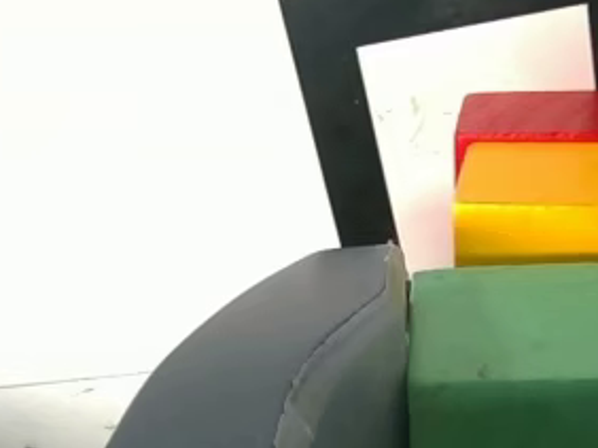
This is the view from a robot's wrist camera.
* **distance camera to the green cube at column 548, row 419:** 10.7 cm.
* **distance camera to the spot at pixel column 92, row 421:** 30.4 cm.
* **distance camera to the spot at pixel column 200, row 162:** 25.5 cm.
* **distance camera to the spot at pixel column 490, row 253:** 15.7 cm.
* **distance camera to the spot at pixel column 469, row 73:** 22.5 cm.
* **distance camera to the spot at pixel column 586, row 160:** 17.0 cm.
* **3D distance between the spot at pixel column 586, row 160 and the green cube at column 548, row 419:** 7.9 cm.
